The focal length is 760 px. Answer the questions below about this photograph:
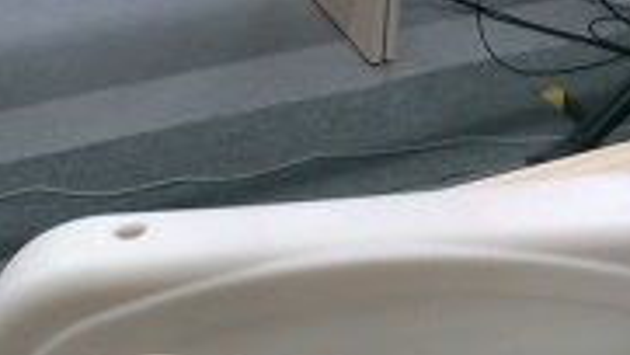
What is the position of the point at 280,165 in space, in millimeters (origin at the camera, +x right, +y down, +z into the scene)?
(-70, -22, 1496)

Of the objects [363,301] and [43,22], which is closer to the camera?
[363,301]

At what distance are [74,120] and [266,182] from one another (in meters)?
0.481

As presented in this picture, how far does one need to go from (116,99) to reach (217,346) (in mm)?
1691

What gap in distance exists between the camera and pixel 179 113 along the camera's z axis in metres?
1.642

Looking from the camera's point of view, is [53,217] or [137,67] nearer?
[53,217]

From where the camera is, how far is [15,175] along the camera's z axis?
4.853ft

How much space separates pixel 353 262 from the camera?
0.235ft

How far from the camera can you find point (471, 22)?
6.348 feet

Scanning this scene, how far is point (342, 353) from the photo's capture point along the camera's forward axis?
7.5 cm

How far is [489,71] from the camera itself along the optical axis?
1753 mm

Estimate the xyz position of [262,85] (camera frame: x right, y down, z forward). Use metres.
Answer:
(-0.119, -0.205, 1.728)

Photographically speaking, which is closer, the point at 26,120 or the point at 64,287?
the point at 64,287

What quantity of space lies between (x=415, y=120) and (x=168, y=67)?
599 mm

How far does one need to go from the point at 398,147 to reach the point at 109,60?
755 millimetres

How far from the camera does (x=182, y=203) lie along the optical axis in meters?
1.407

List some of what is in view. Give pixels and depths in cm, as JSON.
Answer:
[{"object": "cream phone case", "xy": [457, 349], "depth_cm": 7.6}]

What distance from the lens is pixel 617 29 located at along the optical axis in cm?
186.4
